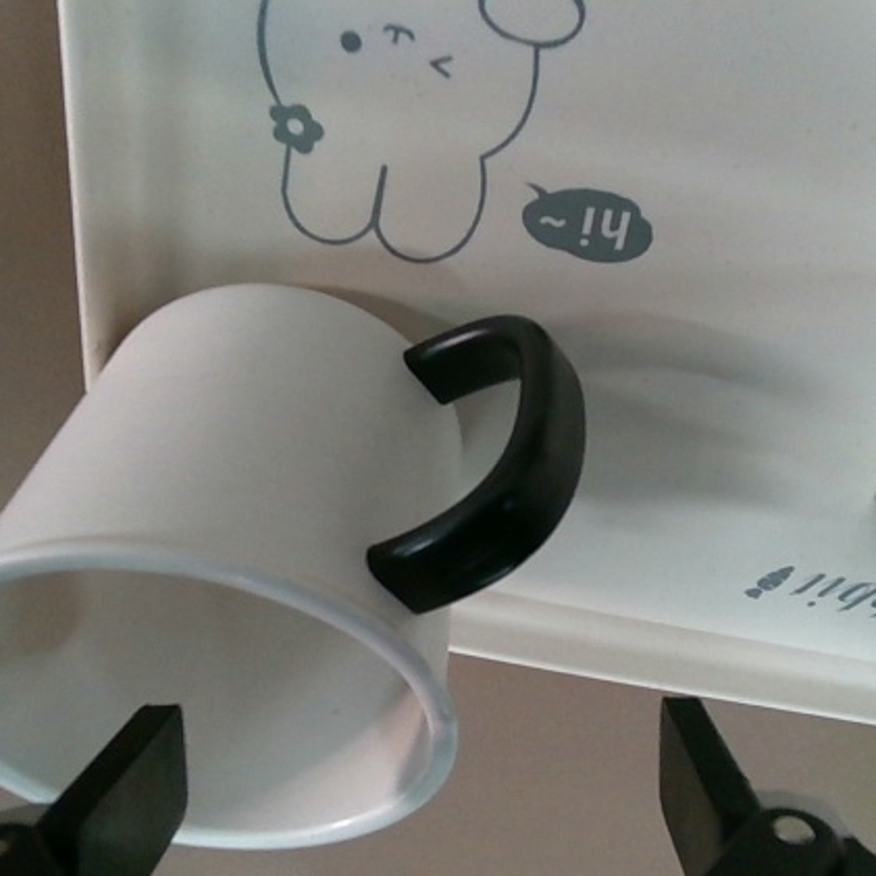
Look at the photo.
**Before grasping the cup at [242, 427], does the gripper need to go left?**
yep

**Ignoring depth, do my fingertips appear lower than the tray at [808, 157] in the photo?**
yep

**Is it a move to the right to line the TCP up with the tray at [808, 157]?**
yep

